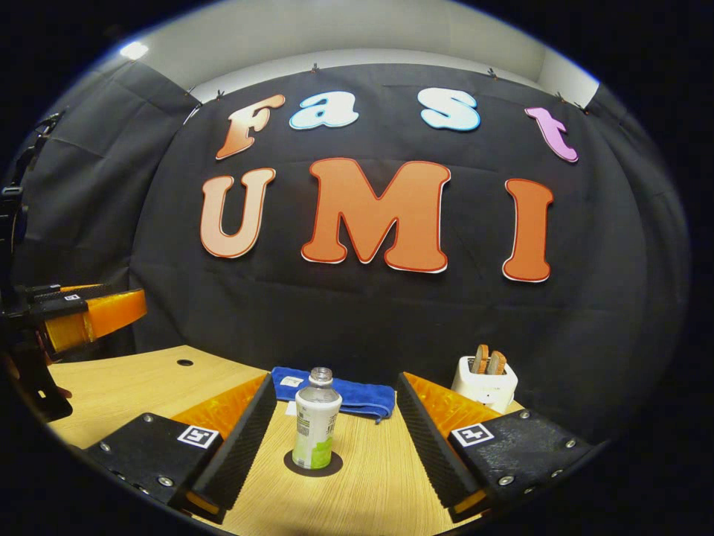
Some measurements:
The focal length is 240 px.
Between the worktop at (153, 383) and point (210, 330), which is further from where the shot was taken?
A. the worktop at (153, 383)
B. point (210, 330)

B

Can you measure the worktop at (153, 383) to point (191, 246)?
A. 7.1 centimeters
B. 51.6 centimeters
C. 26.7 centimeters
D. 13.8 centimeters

B

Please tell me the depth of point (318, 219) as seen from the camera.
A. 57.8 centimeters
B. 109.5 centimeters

A

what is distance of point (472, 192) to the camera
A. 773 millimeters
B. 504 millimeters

B

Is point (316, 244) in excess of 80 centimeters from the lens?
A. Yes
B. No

B

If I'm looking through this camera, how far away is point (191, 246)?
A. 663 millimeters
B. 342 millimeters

A

